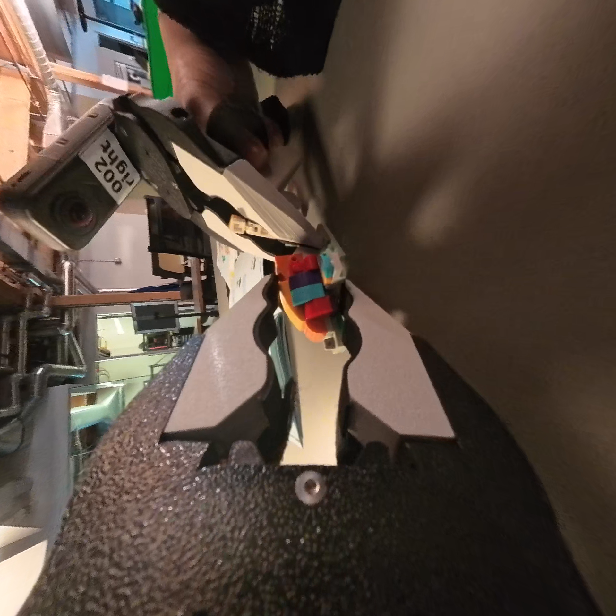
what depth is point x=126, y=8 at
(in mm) ~4252 millimeters
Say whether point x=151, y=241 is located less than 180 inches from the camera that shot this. yes
